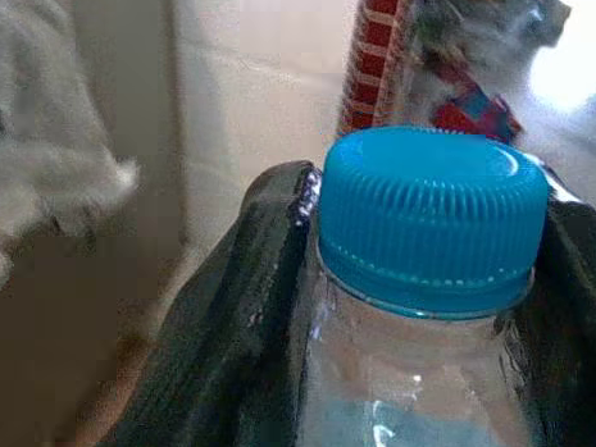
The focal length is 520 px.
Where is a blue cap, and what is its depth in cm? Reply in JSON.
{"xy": [432, 215], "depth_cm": 6.1}
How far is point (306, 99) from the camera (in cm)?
80.9
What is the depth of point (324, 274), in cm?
7.2
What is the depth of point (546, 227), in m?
0.07
